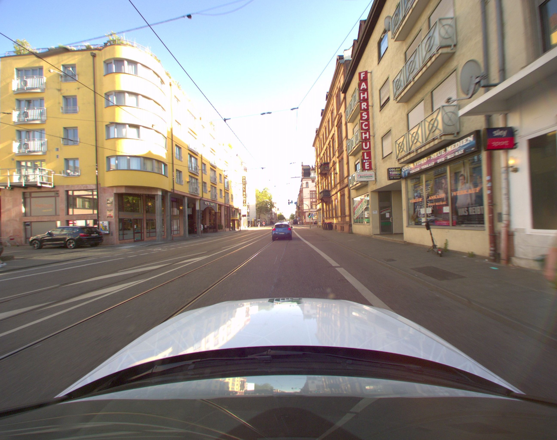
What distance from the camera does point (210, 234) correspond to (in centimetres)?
3218

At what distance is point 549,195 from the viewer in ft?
14.8

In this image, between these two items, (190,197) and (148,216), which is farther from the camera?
(190,197)

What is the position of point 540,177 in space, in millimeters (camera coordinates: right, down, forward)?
(5779, -915, 4659)

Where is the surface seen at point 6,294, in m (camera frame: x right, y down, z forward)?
(-7.12, 1.92, 5.39)

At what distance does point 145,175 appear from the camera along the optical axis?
60.3 feet

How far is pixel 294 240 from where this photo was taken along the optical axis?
17282mm

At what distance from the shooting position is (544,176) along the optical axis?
4.60 metres

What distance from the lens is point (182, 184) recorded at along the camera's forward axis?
24.0 metres

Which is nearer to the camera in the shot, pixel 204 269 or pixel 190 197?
pixel 204 269

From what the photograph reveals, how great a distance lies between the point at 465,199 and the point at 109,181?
23822 mm

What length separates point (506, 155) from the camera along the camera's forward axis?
537cm

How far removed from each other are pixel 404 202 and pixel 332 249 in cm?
421

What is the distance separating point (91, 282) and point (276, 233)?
11955 mm

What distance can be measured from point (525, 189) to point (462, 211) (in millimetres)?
2457

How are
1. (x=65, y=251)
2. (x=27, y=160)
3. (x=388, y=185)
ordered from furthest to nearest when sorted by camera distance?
(x=27, y=160)
(x=65, y=251)
(x=388, y=185)

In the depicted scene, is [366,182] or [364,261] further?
[366,182]

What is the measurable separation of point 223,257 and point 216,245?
6.23m

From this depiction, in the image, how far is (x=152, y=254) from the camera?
1227 cm

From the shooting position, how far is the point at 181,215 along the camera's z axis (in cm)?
2903

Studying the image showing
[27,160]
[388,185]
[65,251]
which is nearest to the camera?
[388,185]

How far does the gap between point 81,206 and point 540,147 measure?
2918 cm

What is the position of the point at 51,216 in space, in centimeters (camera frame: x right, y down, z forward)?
(-2038, -23, 1838)
